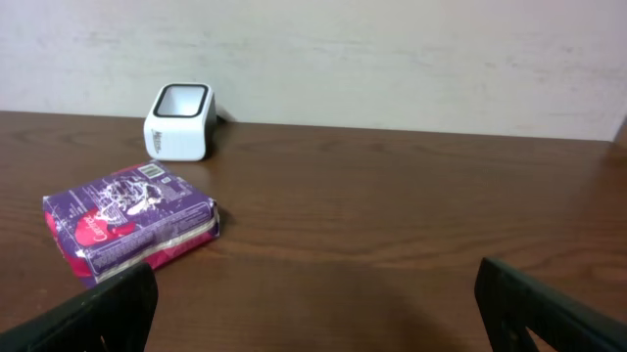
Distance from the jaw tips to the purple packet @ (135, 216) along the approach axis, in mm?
167

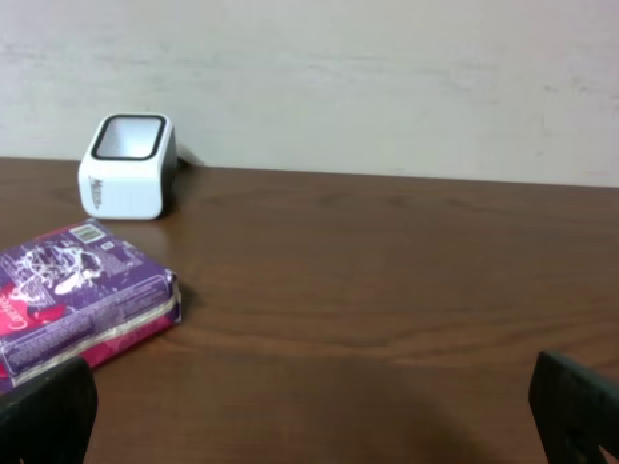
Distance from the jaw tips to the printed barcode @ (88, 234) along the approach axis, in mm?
247

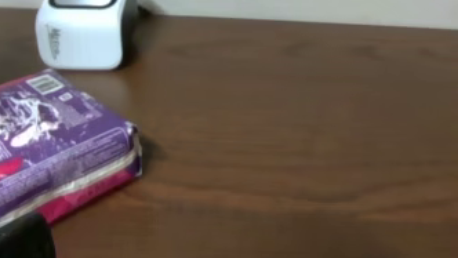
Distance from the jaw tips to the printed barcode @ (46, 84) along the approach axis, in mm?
247

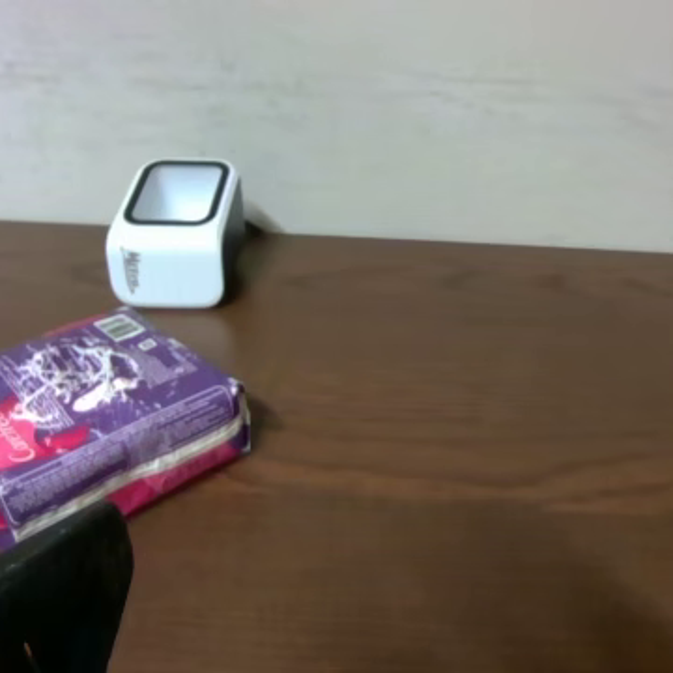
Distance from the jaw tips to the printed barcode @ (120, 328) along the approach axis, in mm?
247

